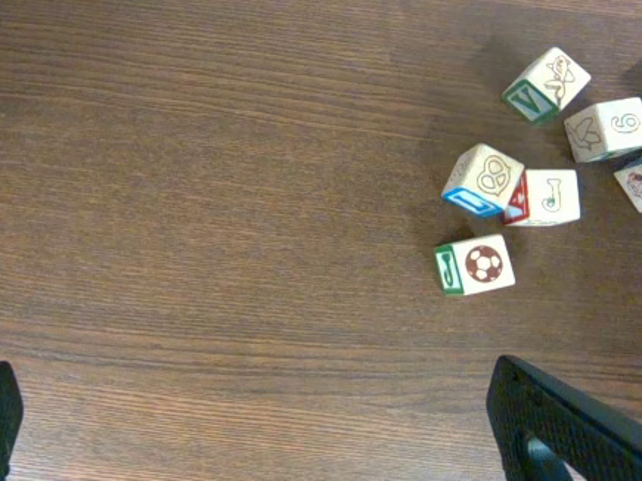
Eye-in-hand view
How far apart are the jaw tips and the blue-marked block located at <458, 195> (inches)?
Answer: 9.4
Estimate how much forward motion is left before the fingertips come level with the soccer-ball block located at <474, 266>. I need it in inches.
Answer: 6.3
Should you shift left or right to be lined up with the soccer-ball block located at <474, 266>?
Answer: right
